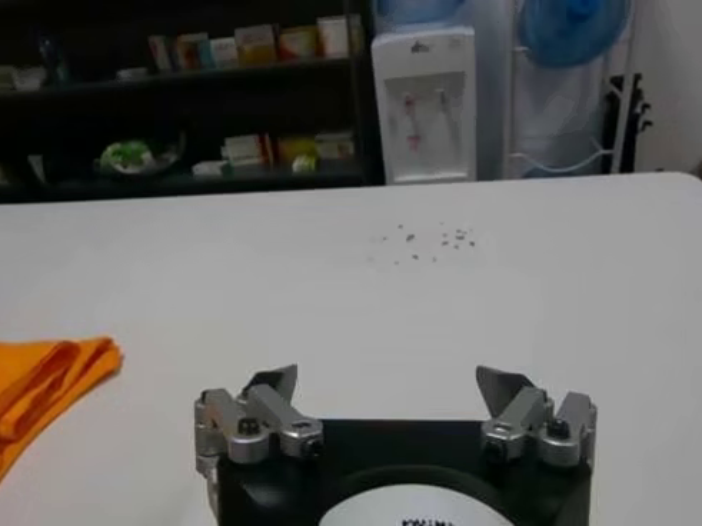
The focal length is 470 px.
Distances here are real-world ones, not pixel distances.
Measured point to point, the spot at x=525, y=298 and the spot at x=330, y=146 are 58 inches apart.
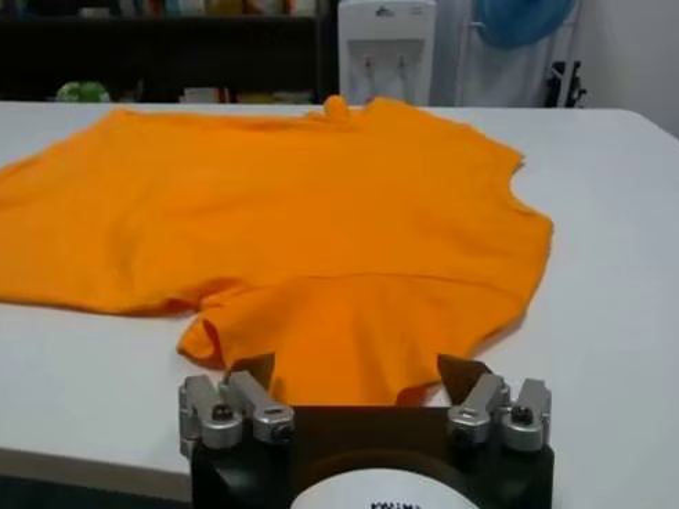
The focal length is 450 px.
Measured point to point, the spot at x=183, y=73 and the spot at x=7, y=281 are 71 inches apart.
